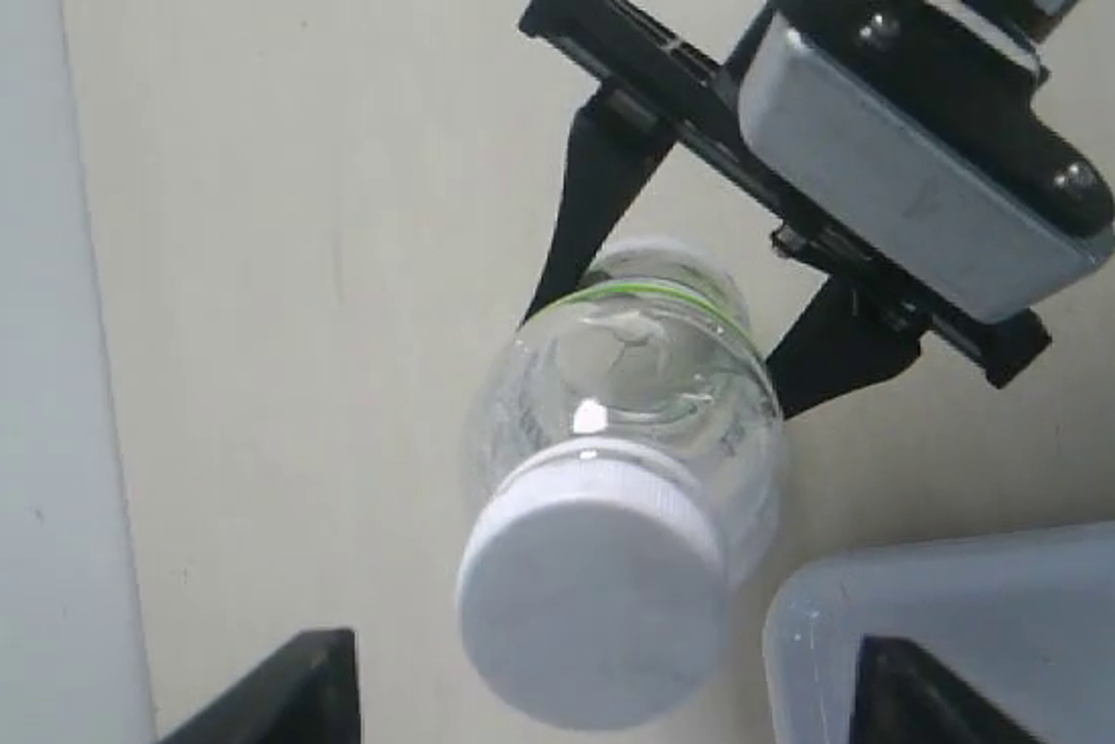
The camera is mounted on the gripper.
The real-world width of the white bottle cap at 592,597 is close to 38 mm.
